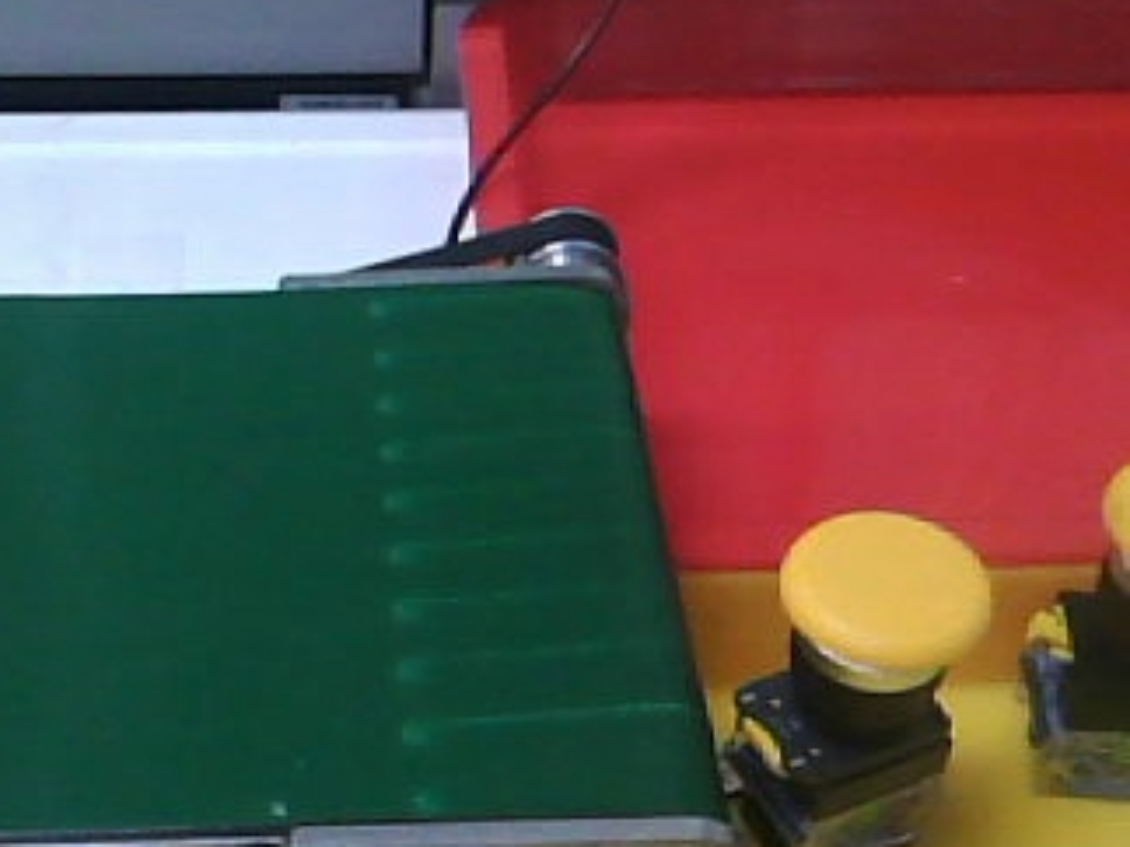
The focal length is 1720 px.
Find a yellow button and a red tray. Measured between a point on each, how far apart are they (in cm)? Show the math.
Yellow button: at (886, 593), depth ≈ 31.5 cm
Red tray: at (981, 236), depth ≈ 51.0 cm
Offset in the image plane ≈ 14.3 cm
Depth offset = 51.0 - 31.5 = 19.5 cm
Total distance = √(offset in the image plane² + depth offset²) = √(14.3² + 19.5²) = 24.2 cm
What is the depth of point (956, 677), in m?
0.398
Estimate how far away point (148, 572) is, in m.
0.333
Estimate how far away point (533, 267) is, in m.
0.396
